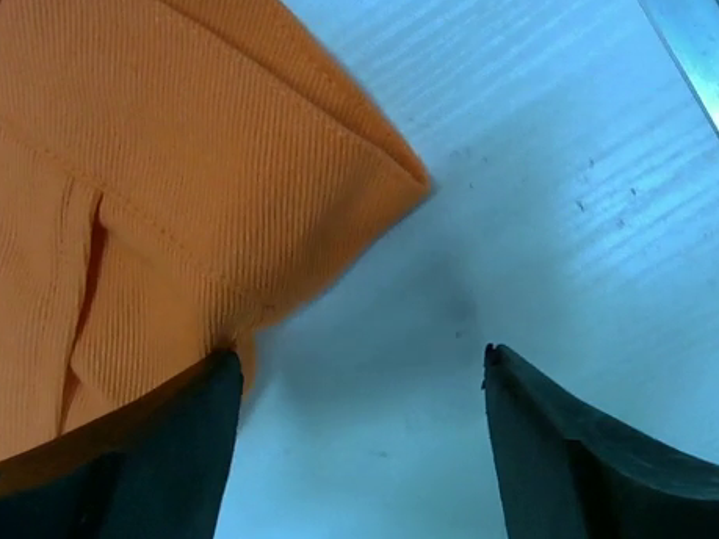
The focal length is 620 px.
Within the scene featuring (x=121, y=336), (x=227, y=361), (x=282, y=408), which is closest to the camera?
(x=227, y=361)

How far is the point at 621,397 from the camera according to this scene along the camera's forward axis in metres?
0.164

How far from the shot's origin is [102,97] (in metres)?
0.144

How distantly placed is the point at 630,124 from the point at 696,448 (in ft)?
0.307

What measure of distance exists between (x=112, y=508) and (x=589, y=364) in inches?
4.86

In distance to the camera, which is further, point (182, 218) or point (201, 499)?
point (182, 218)

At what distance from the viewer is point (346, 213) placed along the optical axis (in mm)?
144

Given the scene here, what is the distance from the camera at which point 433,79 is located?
13.9cm

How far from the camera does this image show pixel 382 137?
0.463ft

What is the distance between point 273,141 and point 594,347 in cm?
9.6

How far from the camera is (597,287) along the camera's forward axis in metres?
0.153

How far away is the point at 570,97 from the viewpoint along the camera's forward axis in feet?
0.447

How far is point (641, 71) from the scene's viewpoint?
0.132m

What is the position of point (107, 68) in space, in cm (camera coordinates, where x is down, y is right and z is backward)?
(-4.5, -5.7, -14.2)

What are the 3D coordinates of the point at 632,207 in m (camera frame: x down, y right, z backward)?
(-0.015, 0.064, -0.143)

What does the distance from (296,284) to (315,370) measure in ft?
0.115

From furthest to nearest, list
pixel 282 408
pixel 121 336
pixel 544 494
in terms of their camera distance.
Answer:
pixel 282 408 → pixel 121 336 → pixel 544 494

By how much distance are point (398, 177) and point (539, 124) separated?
34 millimetres

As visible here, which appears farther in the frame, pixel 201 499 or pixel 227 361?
pixel 227 361

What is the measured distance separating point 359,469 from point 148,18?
13.4 centimetres

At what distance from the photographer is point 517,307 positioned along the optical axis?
15.8cm

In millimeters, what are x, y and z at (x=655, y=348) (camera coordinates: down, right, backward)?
(21, 77, -157)

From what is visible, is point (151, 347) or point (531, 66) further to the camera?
point (151, 347)
